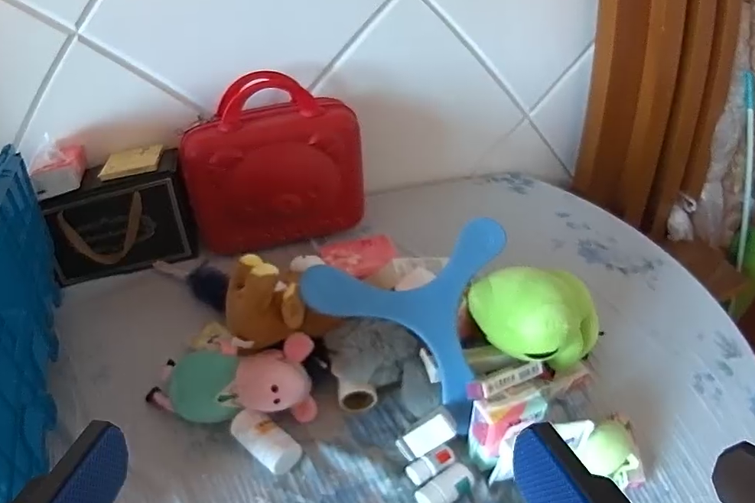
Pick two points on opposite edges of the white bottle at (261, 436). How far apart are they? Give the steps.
True span: about 8.7 cm
Edge pixels: (237, 414), (293, 466)
Span in pixels = sqrt((293 - 237)^2 + (466 - 414)^2) = 76 px
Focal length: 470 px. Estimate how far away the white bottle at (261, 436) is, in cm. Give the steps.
Depth = focal length * true span / span in pixels = 470 * 8.7 / 76 = 53.8 cm
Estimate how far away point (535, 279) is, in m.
0.49
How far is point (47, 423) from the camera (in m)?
0.45
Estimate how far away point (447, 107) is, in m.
0.91
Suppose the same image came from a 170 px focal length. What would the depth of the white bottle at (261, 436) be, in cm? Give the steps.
Depth = focal length * true span / span in pixels = 170 * 8.7 / 76 = 19.5 cm
